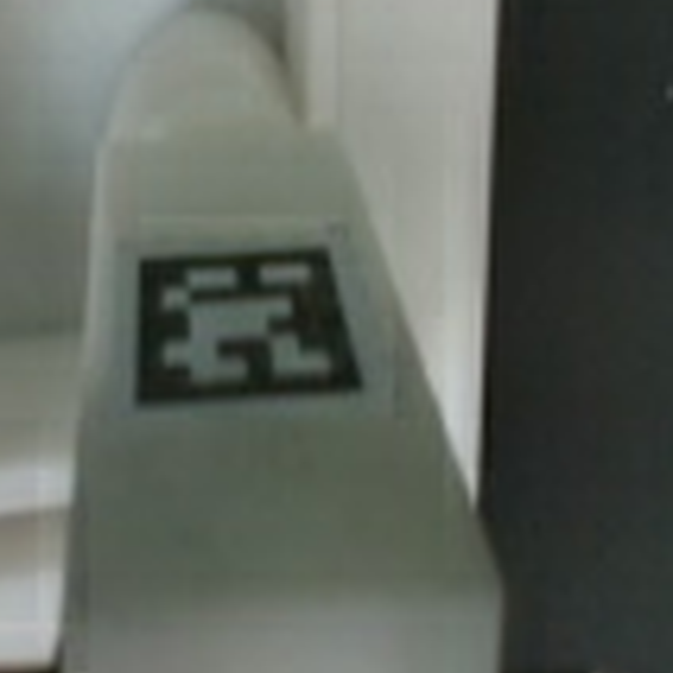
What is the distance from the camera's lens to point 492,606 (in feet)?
0.232

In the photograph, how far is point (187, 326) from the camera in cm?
8.4

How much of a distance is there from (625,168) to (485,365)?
29 mm

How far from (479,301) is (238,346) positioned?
66mm

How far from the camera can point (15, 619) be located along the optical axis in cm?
13.9

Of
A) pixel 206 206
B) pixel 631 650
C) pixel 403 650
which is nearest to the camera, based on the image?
pixel 403 650

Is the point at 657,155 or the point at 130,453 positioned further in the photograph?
the point at 657,155

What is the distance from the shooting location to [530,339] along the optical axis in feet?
0.590

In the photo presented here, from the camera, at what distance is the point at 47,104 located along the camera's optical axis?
0.494 ft

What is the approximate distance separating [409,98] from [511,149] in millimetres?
41

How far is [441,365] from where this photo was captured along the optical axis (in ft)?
0.475

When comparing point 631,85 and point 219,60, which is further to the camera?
point 631,85

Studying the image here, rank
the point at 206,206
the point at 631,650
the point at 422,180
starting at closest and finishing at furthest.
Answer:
the point at 206,206 < the point at 422,180 < the point at 631,650

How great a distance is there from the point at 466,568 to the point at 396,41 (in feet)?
0.225

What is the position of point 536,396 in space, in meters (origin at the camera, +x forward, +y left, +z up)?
(0.183, -0.035, -0.006)

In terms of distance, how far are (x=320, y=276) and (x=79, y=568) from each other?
0.101 feet

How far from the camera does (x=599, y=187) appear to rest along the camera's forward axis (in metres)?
0.176

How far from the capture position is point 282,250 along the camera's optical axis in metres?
0.093

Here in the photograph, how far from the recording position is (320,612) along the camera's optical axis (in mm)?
68

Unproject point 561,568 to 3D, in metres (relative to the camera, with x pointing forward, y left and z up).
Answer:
(0.192, -0.040, -0.023)

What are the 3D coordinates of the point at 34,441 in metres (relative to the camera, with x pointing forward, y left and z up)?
(0.141, 0.043, -0.009)

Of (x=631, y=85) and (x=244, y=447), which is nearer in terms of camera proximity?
(x=244, y=447)
